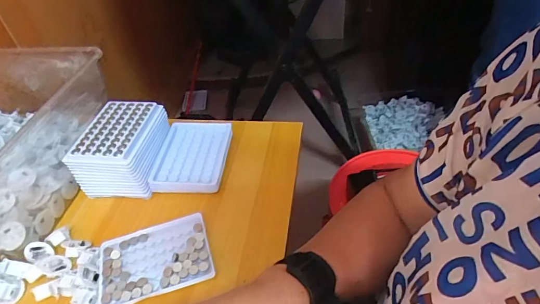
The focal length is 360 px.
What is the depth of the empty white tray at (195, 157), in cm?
53.3
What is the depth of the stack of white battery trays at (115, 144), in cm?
52.1
